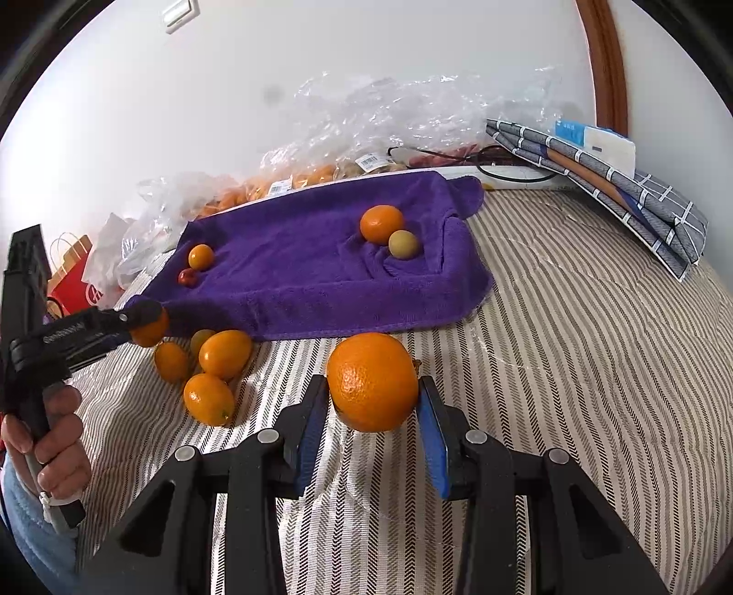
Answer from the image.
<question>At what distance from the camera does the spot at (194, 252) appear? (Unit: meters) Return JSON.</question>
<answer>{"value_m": 0.293}</answer>
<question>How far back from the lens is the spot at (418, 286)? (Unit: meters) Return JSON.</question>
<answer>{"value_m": 0.155}</answer>
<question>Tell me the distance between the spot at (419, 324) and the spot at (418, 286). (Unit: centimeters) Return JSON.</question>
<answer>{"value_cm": 2.6}</answer>
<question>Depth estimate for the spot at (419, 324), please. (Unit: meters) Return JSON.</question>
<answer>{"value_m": 0.168}</answer>
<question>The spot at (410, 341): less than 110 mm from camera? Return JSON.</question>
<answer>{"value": false}</answer>
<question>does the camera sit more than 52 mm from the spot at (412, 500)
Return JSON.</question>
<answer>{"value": true}</answer>
